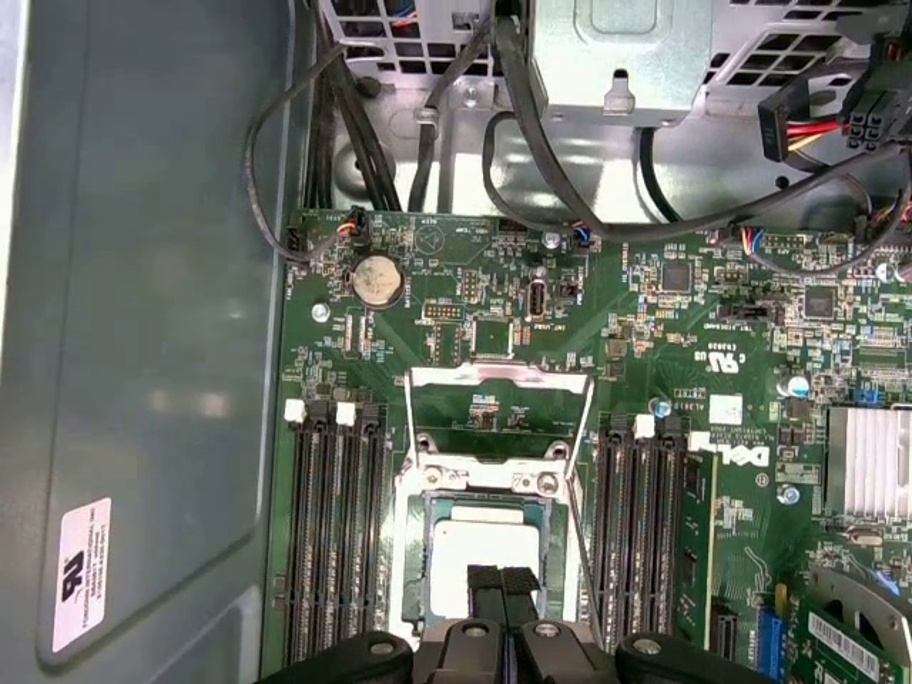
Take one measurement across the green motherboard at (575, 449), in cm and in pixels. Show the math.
Actual size ≈ 23.2 cm
Endpoints: (276, 441), (858, 458)
Apparent size = √((858 - 276)² + (458 - 441)²) = 582 px
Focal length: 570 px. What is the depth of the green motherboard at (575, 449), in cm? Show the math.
Distance from the camera = focal length × actual size / apparent size = 570 × 23.2 / 582 = 22.7 cm
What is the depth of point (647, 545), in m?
0.23
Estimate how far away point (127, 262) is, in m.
0.14
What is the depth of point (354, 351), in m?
0.24
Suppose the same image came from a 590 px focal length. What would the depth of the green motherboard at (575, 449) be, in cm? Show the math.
Distance from the camera = focal length × actual size / apparent size = 590 × 23.2 / 582 = 23.5 cm
